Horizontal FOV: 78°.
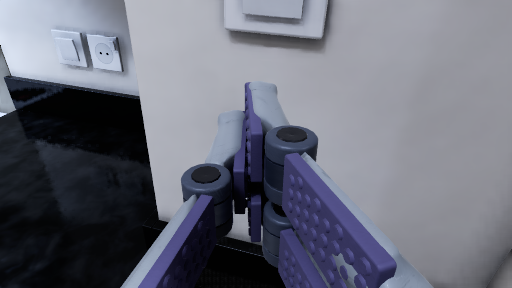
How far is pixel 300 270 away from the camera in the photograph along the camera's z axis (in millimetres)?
83

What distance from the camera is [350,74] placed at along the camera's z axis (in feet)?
0.91

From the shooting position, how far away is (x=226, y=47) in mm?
295

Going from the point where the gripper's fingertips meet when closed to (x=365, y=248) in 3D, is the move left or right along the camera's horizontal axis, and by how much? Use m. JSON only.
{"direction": "right", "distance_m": 0.022}

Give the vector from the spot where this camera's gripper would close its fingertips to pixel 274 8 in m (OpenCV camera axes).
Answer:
(0.018, -0.109, 0.124)

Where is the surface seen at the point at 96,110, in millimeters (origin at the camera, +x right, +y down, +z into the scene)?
(-430, -90, 855)

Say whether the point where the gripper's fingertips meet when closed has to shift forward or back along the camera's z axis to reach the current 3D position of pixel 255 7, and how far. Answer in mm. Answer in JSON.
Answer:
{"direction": "forward", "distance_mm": 127}

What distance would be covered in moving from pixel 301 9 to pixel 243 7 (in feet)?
0.16

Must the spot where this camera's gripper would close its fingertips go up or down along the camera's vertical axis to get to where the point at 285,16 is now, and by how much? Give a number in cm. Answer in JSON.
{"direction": "up", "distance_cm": 10.3}

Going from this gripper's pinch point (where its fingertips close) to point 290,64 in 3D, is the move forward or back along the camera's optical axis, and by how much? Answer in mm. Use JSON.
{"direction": "forward", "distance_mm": 156}

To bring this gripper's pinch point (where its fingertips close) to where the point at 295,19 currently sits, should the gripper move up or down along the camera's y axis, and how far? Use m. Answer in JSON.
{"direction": "up", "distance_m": 0.102}

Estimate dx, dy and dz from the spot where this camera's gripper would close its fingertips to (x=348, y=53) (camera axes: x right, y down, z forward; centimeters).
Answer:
(8.2, -7.7, 13.8)

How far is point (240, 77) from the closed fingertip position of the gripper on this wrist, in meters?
0.19

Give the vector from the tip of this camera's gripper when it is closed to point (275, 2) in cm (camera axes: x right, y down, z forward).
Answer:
(1.9, -11.3, 12.1)

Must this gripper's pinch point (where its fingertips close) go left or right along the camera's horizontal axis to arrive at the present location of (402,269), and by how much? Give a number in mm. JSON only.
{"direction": "right", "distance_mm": 28}

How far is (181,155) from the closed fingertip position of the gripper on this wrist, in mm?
259

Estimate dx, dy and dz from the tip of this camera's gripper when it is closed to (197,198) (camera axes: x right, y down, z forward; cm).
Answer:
(-1.3, 1.5, -4.2)

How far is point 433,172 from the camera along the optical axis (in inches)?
11.79
